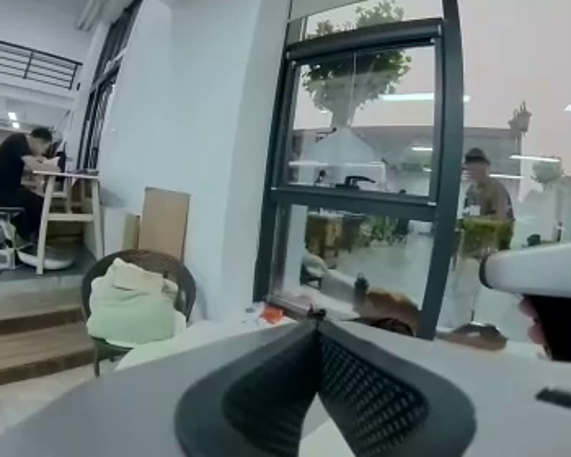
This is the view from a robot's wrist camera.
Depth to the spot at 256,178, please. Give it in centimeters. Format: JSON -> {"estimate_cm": 130.9}
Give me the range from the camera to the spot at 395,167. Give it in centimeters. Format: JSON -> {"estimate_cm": 100.5}
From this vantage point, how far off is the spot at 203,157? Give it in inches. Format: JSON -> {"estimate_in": 50.9}
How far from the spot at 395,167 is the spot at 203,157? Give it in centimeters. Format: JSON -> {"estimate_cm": 99.5}
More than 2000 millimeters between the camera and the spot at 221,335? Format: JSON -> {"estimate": false}
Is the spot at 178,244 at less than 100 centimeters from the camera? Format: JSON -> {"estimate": false}
